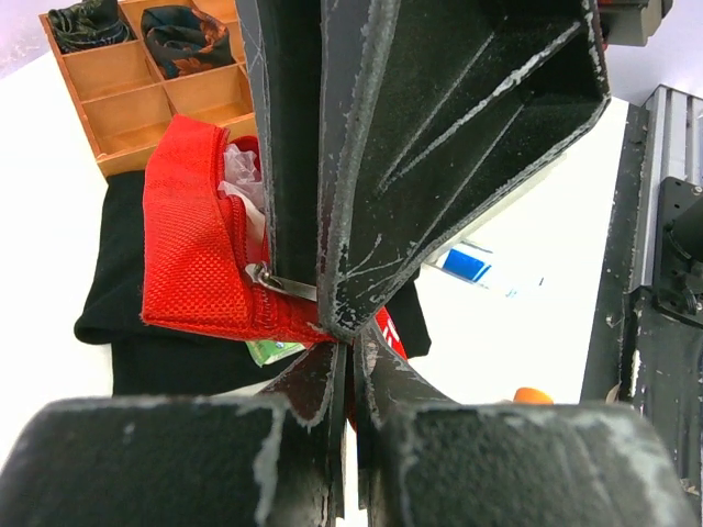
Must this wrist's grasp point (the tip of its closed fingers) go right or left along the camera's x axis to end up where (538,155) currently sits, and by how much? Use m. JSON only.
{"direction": "right", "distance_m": 0.042}

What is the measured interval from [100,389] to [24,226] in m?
0.186

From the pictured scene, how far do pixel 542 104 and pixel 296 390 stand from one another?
0.081 meters

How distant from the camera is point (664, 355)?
38.9cm

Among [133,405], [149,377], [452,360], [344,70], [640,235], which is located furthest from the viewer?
[640,235]

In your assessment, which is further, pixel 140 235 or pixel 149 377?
pixel 140 235

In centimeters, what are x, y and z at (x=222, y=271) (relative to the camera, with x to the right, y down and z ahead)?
(-3.3, 0.2, 10.3)

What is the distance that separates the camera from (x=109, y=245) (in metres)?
0.367

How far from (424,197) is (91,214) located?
418mm

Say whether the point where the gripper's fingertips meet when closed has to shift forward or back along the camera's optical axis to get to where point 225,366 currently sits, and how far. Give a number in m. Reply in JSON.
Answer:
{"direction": "forward", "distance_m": 0.176}

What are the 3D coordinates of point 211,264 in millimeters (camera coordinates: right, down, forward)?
(-36, 0, 104)

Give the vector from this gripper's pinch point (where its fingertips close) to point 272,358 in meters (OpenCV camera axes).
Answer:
(-0.060, 0.051, 0.167)

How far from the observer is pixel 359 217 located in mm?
84

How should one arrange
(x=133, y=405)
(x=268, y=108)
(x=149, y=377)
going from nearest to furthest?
(x=133, y=405)
(x=268, y=108)
(x=149, y=377)

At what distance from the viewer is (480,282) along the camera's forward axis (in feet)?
1.315

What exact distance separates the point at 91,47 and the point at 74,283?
28.0 centimetres

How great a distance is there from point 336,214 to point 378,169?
0.012 m

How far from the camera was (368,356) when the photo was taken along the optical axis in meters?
0.099

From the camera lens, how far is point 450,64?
8.0 cm

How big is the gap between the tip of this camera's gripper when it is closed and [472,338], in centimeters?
25.8

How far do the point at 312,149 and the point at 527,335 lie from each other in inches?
13.69

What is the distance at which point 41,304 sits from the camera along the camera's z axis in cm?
35.6

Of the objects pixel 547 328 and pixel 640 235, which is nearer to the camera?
pixel 547 328

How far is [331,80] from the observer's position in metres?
0.073

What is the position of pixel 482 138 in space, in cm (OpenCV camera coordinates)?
(2.8, -2.7, 9.5)

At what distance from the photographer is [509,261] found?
0.394m

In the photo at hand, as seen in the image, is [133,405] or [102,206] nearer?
[133,405]
